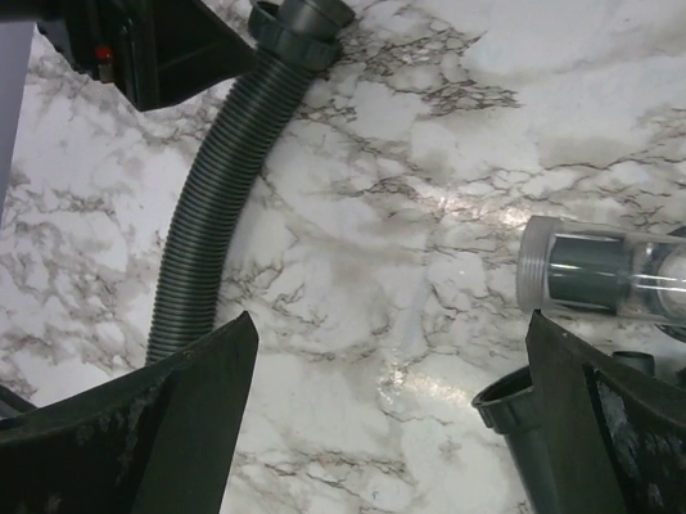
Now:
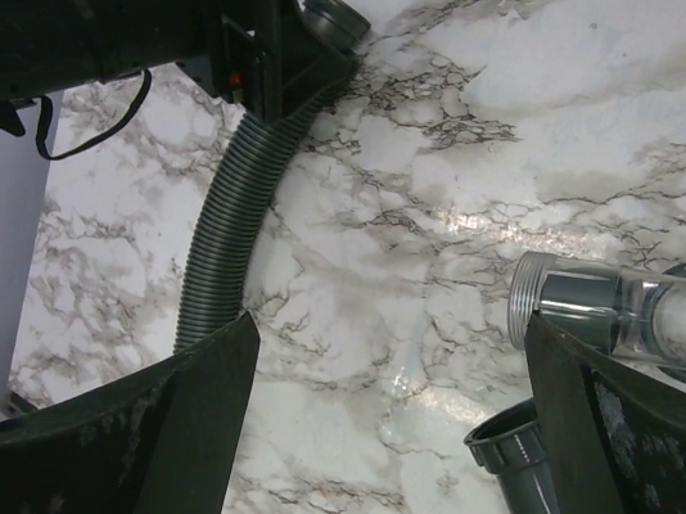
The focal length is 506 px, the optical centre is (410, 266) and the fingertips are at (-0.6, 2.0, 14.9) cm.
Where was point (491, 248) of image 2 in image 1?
[492, 215]
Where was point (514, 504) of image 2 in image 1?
[522, 463]
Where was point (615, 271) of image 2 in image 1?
[622, 233]
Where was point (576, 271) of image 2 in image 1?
[583, 234]
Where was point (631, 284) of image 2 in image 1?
[633, 248]
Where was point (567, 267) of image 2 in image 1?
[574, 230]
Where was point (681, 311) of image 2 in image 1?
[683, 272]
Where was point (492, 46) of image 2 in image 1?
[493, 11]
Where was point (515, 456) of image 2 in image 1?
[525, 415]
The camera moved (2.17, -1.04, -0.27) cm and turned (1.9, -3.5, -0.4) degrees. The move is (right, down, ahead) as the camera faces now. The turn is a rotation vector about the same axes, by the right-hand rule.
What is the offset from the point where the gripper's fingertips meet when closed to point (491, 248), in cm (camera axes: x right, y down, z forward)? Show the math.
Match in image 1: (492, 215)
Lens distortion: small
Corrected for the turn = (492, 215) rotated by (-1.9, 3.5, 0.4) degrees = (524, 232)
Parallax in x = 524 - 491 = 33 px
Pixels from centre = 524 - 410 = 114 px
Depth = (focal length · move right - pixels from centre · move ahead) / parallax = (506 · 2.17 - 114 · (-0.27)) / 33 = (1098.02 - (-30.78)) / 33 = 1128.8 / 33 = 34.2 cm
Right of the camera = (x - centre x) · depth / focal length = (491 - 410) · 34.2 / 506 = 5.5 cm
Down from the camera = (y - centre y) · depth / focal length = (248 - 266) · 34.2 / 506 = -1.2 cm
From the fingertips = (right, down, depth) - fingertips = (5.5, -1.2, 34.2) - (-0.6, 2.0, 14.9) = (6.1, -3.2, 19.3) cm
Between the fingers? no
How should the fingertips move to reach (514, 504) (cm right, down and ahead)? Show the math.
Match in image 1: (522, 463)
Lens distortion: small
Corrected for the turn = (522, 463) rotated by (-1.9, 3.5, 0.4) degrees = (555, 487)
Parallax in x = 555 - 514 = 41 px
Pixels from centre = 555 - 410 = 145 px
Depth = (focal length · move right - pixels from centre · move ahead) / parallax = (506 · 2.17 - 145 · (-0.27)) / 41 = (1098.02 - (-39.15)) / 41 = 1137.17 / 41 = 27.7 cm
Right of the camera ≈ 5.8 cm
Down from the camera ≈ 13.2 cm
From the fingertips = (right, down, depth) - fingertips = (5.8, 13.2, 27.7) - (-0.6, 2.0, 14.9) = (6.4, 11.2, 12.8) cm
Between the fingers? no
